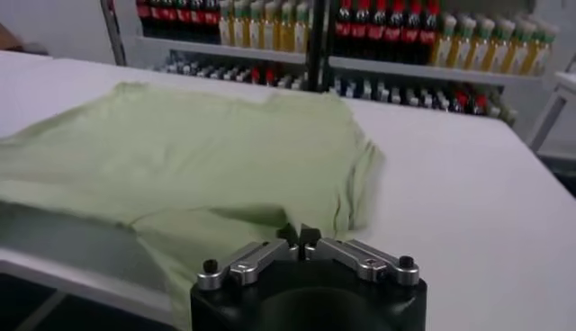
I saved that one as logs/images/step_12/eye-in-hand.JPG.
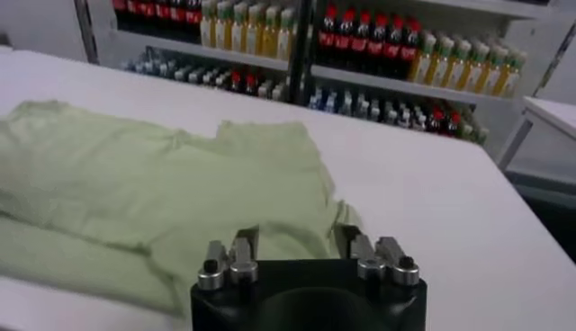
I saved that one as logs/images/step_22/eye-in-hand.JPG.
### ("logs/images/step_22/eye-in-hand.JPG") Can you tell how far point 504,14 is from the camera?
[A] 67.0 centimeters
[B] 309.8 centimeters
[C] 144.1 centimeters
[C] 144.1 centimeters

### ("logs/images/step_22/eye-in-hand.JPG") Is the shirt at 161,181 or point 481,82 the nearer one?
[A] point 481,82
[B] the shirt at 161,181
[B] the shirt at 161,181

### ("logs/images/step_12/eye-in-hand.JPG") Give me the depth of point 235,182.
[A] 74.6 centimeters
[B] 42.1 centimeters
[B] 42.1 centimeters

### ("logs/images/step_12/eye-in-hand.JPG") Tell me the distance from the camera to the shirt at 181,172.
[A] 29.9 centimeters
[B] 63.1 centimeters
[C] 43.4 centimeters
[C] 43.4 centimeters

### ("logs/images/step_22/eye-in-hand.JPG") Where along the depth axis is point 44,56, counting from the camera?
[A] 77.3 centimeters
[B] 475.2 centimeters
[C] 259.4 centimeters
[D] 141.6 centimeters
[A] 77.3 centimeters

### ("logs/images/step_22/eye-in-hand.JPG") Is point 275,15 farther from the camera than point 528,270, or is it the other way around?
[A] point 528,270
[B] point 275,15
[B] point 275,15

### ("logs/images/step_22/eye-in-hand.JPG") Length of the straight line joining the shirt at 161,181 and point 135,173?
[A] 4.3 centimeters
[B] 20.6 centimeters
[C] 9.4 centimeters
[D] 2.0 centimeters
[A] 4.3 centimeters

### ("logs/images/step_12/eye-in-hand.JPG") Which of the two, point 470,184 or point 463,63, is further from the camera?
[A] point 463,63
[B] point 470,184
[A] point 463,63

